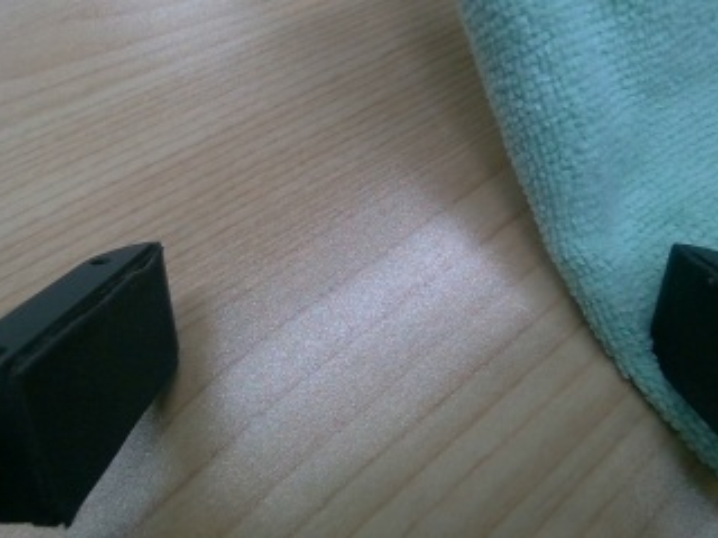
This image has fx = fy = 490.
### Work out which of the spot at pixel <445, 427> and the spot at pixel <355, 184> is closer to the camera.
The spot at pixel <445, 427> is nearer.

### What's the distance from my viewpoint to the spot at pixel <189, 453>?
It's roughly 89 mm from the lens.

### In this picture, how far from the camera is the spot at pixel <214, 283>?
Maybe 103 mm.

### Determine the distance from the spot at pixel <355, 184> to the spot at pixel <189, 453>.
Around 65 mm, point to point.

